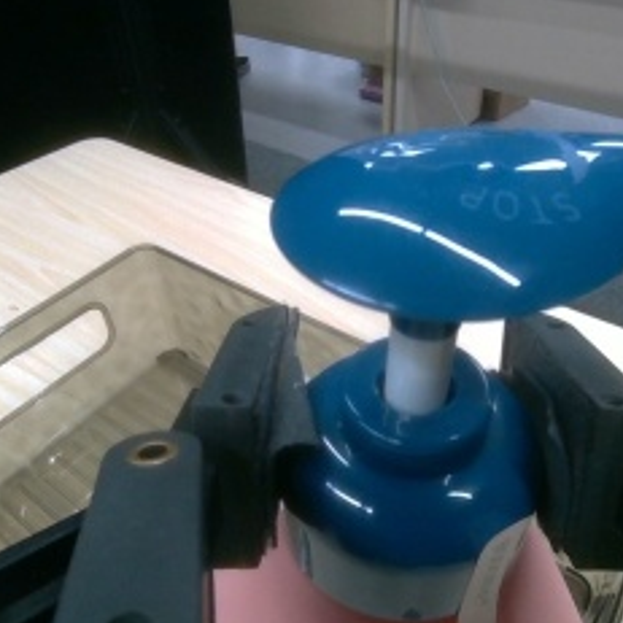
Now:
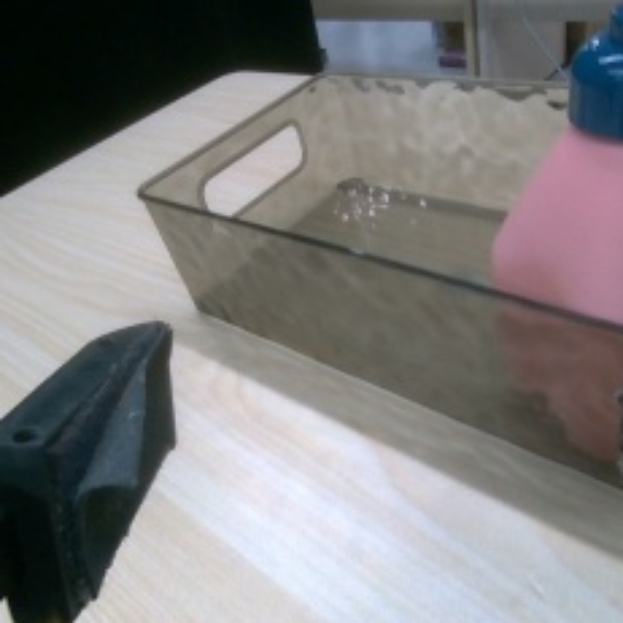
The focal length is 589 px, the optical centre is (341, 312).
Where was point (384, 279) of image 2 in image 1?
out of view
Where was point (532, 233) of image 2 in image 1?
out of view
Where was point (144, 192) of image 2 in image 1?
out of view
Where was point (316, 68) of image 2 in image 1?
[227, 91]
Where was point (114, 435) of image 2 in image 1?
on the gripper
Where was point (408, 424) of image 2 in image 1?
out of view
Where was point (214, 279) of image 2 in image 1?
out of view
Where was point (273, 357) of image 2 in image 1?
out of view
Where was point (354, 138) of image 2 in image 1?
[178, 314]
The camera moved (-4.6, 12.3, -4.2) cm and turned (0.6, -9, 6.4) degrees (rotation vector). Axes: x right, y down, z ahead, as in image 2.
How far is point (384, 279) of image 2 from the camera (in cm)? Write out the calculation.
In image 1: out of view, so can't triangulate
Depth by eye ≈ 20.2 cm
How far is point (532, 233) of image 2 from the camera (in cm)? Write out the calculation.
In image 1: out of view, so can't triangulate
Depth by eye ≈ 17.7 cm
